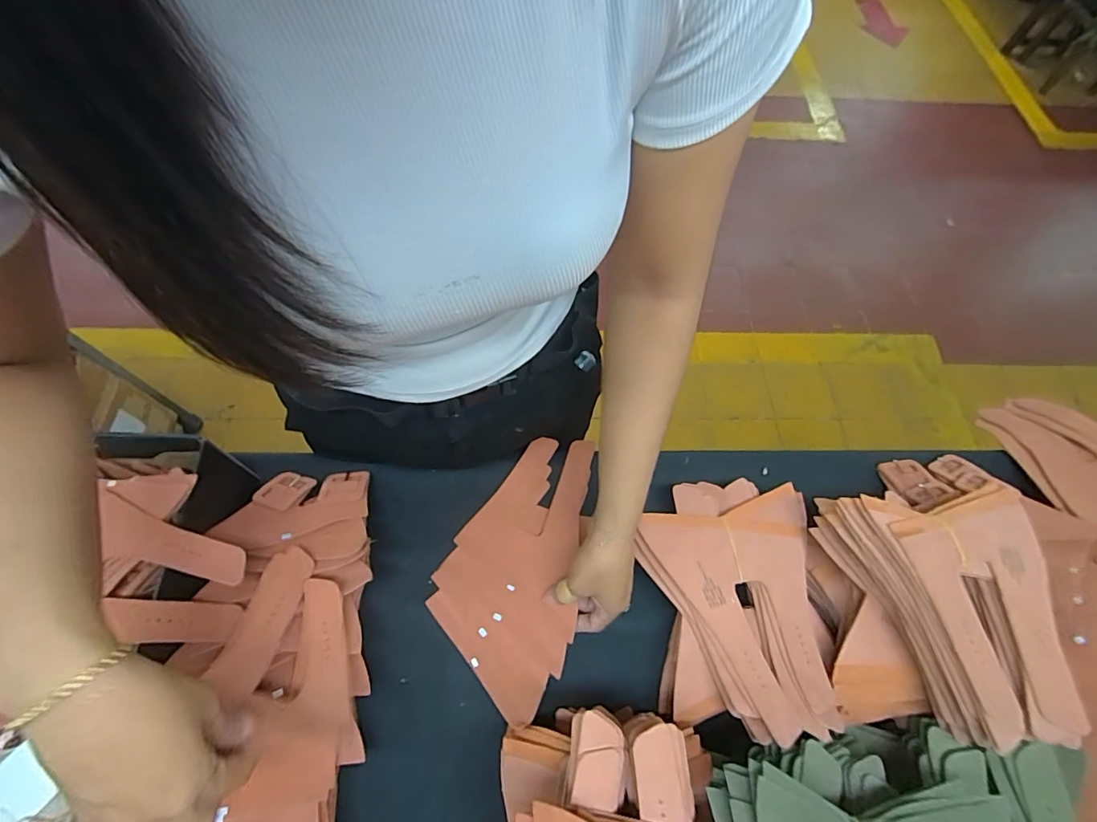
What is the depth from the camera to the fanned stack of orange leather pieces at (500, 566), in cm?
51.1
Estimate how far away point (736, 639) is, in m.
0.438
